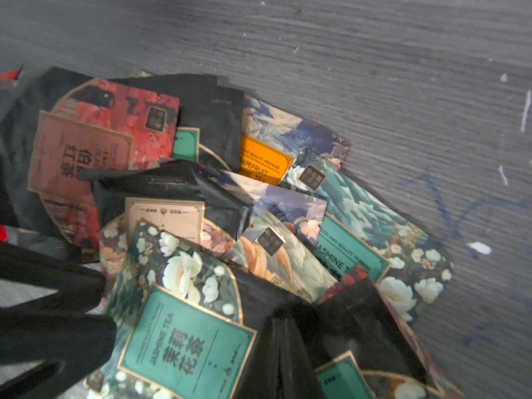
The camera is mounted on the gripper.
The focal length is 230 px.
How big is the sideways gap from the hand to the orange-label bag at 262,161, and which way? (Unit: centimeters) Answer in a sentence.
Measured sideways from the fingers, the position of the orange-label bag at 262,161 is 1.2 centimeters left.

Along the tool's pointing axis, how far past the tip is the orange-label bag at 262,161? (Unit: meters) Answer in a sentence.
The remaining forward travel before the fingers are even with the orange-label bag at 262,161 is 0.039 meters.

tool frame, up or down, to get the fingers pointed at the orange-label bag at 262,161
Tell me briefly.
You'd move up.

